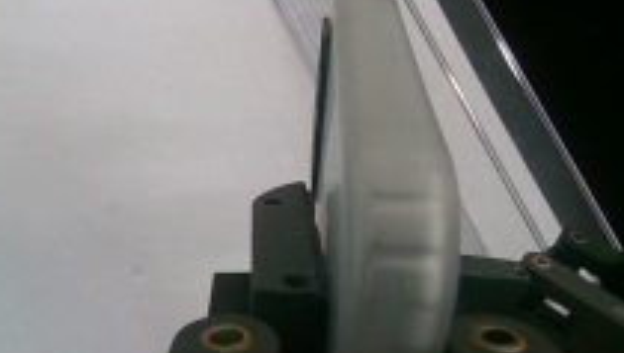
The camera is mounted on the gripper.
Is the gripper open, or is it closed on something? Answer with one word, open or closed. Closed
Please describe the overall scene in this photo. A black gripper with brass-coloured pivot fittings has a pale, translucent object with a rounded corner standing upright between its fingers. A plain whitish surface fills the left side. On the right are dark and shiny diagonal strips, with a black area in the upper corner.
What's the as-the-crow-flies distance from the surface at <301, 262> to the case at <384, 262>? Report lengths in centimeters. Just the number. 2.0
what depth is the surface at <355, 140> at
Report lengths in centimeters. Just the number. 8.1
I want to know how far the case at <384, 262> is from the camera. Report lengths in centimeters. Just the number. 7.2
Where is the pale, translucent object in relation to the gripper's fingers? It is between the gripper's black fingers.
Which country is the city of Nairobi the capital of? Nairobi is the capital of Kenya.
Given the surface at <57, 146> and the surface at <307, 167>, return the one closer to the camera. surface at <57, 146>
